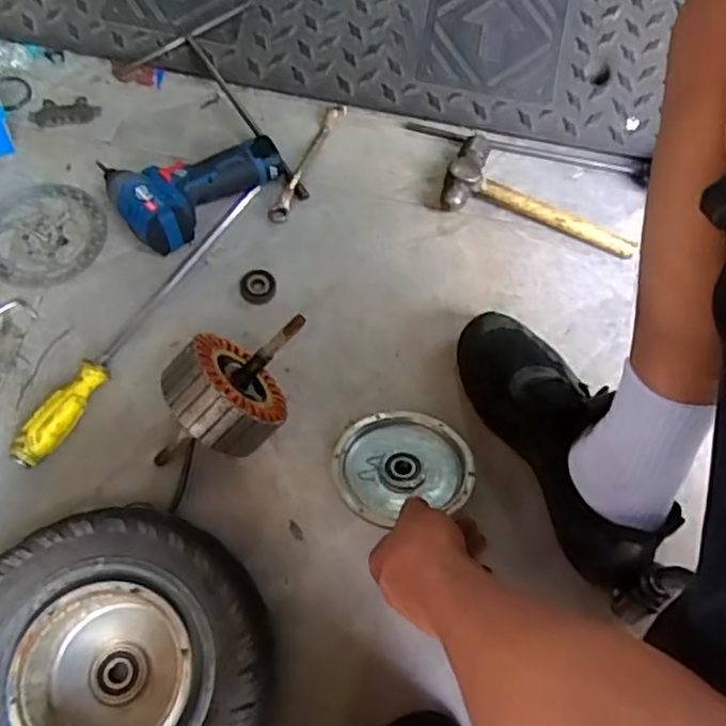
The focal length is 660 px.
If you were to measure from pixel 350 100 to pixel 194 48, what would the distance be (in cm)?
21.0

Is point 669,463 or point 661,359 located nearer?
point 661,359

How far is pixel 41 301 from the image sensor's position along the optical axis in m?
0.713

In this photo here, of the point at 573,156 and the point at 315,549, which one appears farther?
the point at 573,156

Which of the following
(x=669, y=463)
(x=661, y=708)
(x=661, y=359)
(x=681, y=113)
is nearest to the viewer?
(x=661, y=708)

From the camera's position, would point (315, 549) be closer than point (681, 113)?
No

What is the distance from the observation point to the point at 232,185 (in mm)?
749

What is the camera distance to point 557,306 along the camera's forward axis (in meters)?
0.752

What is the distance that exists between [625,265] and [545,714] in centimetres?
62.0

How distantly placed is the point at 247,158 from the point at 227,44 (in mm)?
213

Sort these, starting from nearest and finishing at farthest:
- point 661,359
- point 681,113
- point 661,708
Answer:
point 661,708 < point 681,113 < point 661,359

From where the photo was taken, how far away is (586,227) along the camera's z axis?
776 mm

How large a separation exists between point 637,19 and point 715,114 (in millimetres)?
575

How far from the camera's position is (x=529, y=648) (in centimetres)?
31.1

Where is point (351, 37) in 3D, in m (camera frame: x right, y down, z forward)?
(-0.014, -0.420, 0.857)

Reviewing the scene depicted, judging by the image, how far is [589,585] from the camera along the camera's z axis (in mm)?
628

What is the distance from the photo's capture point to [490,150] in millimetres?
827

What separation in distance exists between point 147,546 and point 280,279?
0.323 meters

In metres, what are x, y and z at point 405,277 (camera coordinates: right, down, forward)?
(0.048, -0.097, 0.753)

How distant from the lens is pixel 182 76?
852 millimetres

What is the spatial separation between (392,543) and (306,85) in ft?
1.990

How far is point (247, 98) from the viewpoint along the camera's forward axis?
0.849 metres

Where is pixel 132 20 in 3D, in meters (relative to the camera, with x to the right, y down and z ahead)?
(-0.298, -0.443, 0.860)
